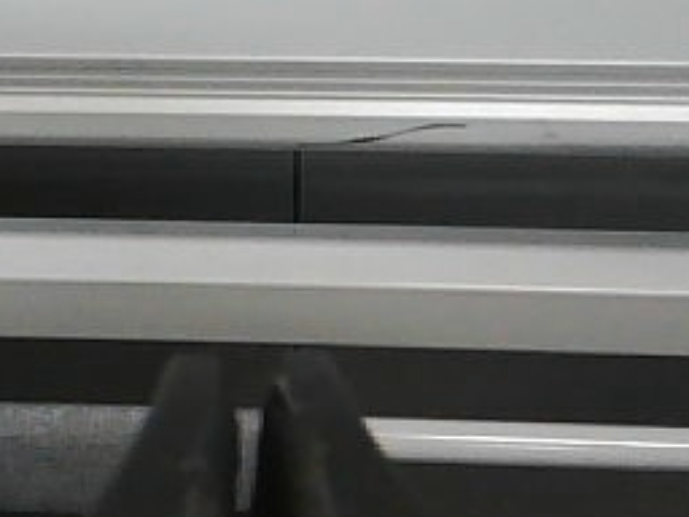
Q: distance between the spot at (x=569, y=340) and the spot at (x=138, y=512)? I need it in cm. 21.8 cm
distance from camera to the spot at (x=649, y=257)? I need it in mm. 285 mm
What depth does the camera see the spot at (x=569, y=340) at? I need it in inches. 11.7 in
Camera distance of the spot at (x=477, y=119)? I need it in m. 0.260 m
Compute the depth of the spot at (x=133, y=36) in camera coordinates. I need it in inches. 9.8 in
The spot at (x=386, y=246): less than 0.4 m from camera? yes
